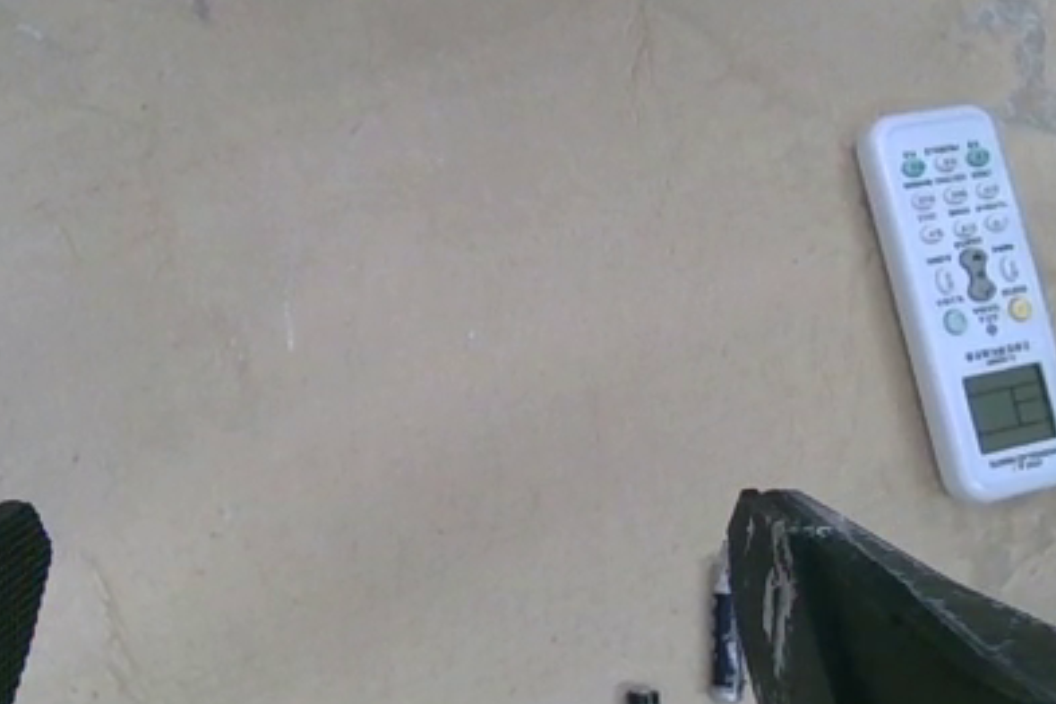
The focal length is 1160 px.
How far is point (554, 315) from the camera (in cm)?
37.5
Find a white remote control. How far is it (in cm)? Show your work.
Pixel: (941, 189)
Edges: (920, 114), (1021, 493)
Size in the image = √((1021 - 920)² + (493 - 114)²) = 392 px
True size ≈ 12.9 cm
Depth = focal length × true size / size in the image = 1160 × 12.9 / 392 = 38.2 cm
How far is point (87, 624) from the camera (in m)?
0.332
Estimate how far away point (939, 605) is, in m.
0.103
